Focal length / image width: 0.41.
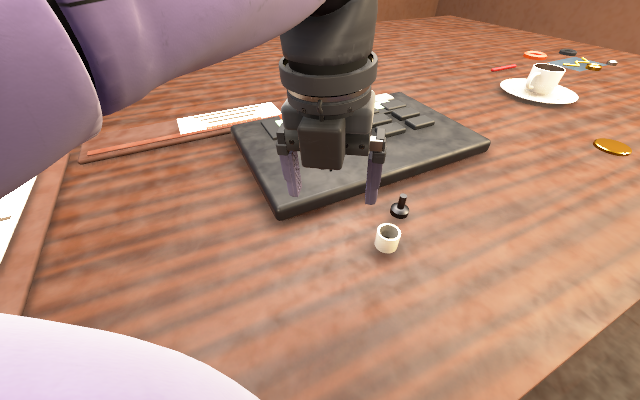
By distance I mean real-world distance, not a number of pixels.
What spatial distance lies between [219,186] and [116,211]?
0.177 meters

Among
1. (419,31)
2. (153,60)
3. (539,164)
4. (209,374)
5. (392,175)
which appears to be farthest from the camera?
(419,31)

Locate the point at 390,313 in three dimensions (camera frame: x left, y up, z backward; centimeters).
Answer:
(-9.1, -14.6, -35.6)

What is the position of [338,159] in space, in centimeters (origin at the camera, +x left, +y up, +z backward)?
(-1.4, 3.0, -20.3)

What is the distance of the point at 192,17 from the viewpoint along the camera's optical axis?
0.081 meters

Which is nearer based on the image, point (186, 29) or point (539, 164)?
point (186, 29)

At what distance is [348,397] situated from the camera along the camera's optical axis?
11.35 inches

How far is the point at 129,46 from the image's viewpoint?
0.070 m

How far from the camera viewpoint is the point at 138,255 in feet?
1.374

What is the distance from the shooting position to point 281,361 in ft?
1.026

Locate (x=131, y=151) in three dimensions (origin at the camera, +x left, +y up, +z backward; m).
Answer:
(0.421, 0.108, -0.618)

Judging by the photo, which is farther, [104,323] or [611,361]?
[611,361]

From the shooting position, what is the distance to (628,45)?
7.743 feet

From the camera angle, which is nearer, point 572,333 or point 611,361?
point 572,333

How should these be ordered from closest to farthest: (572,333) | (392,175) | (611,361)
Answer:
1. (572,333)
2. (392,175)
3. (611,361)

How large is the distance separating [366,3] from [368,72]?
37 millimetres

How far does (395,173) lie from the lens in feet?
1.749

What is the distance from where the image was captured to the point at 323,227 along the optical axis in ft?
1.527

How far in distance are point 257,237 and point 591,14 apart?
371.9cm

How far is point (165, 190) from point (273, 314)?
340 mm

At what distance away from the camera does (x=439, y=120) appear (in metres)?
0.693

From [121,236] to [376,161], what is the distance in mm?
435

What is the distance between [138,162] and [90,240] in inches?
8.66
